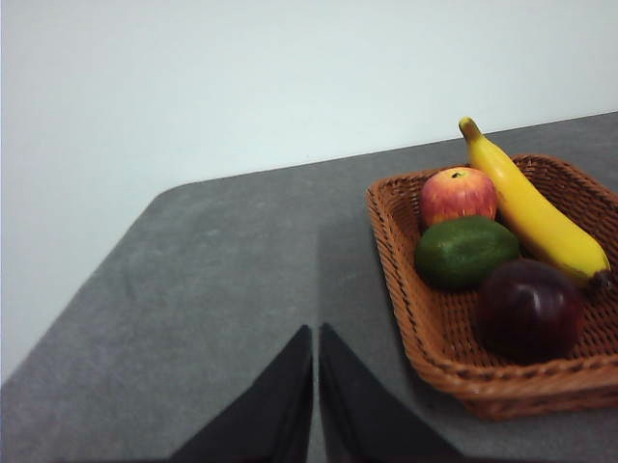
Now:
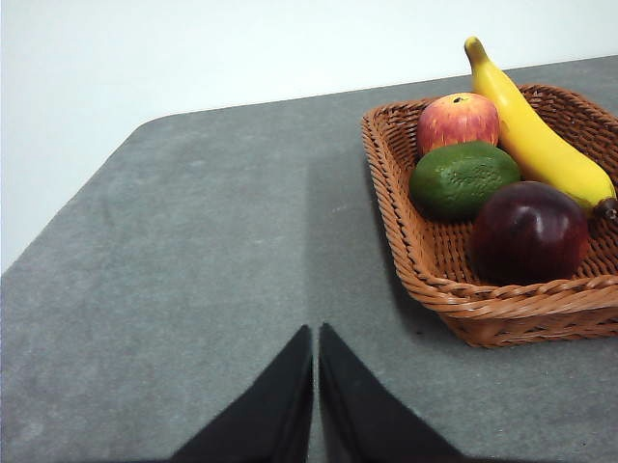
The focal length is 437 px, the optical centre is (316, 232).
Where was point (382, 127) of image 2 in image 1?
[387, 198]
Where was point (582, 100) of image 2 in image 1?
[574, 170]
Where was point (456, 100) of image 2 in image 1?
[454, 176]
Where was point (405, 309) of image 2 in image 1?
[415, 382]
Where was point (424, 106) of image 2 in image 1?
[425, 178]
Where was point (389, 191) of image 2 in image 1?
[395, 267]
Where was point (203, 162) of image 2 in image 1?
[218, 231]
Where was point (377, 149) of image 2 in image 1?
[382, 224]
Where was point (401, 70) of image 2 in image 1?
[402, 136]
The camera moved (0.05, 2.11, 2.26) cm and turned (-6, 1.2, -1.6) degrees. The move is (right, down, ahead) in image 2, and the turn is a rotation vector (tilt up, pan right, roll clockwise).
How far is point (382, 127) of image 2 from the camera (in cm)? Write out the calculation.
Match in image 1: (387, 198)
Lens distortion: small
With the camera's turn undone = (387, 198) rotated by (6, -1.2, 1.6) degrees = (380, 154)
Shift in y = 154 - 127 = 27 px
Pixels from centre = 154 - 232 = -78 px
Depth = (focal length * move down - pixels from centre * move ahead) / shift = (437 * 2.11 - (-78) * 2.26) / 27 = (922.07 - (-176.28)) / 27 = 1098.35 / 27 = 40.7 cm
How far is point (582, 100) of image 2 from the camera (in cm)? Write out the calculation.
Match in image 1: (574, 170)
Lens distortion: small
With the camera's turn undone = (574, 170) rotated by (6, -1.2, 1.6) degrees = (569, 131)
Shift in y = 131 - 100 = 31 px
Pixels from centre = 131 - 232 = -101 px
Depth = (focal length * move down - pixels from centre * move ahead) / shift = (437 * 2.11 - (-101) * 2.26) / 31 = (922.07 - (-228.26)) / 31 = 1150.33 / 31 = 37.1 cm
